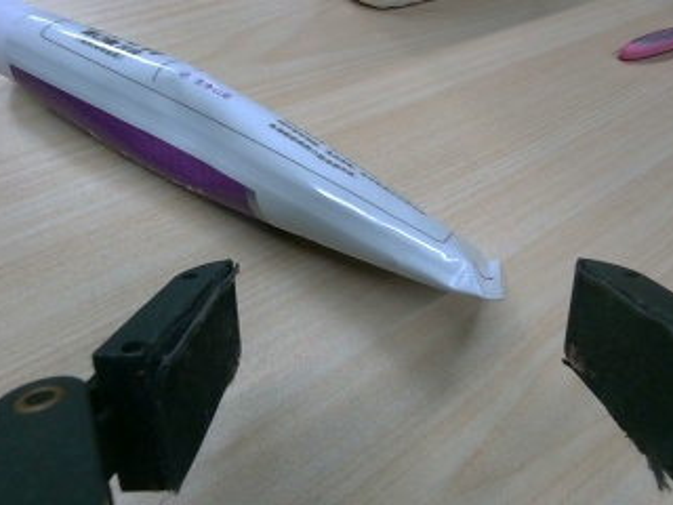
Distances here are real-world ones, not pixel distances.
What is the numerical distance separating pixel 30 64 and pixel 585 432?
0.691ft

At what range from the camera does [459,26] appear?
0.770 feet

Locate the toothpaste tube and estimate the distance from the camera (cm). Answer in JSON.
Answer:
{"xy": [238, 158], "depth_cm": 13.9}

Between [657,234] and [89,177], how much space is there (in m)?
0.21

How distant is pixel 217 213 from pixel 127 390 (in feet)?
0.32

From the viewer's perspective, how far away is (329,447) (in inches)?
4.64

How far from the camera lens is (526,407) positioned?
12.6 centimetres

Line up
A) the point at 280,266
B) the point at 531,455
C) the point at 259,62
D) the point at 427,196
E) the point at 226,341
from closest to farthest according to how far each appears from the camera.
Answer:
the point at 226,341
the point at 531,455
the point at 280,266
the point at 427,196
the point at 259,62

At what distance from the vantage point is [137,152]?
0.16 meters

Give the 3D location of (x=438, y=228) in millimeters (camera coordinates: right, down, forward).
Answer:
(28, -7, 125)

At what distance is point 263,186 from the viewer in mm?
137

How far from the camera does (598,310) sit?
0.08 meters

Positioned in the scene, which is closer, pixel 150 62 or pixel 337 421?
pixel 337 421

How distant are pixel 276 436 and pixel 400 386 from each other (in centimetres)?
3.6

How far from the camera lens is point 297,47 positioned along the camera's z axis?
0.21m

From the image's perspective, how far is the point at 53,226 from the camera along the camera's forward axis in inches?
5.90

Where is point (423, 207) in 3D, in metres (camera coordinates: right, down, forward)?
(0.032, -0.016, 0.164)

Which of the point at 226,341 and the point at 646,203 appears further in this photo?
the point at 646,203
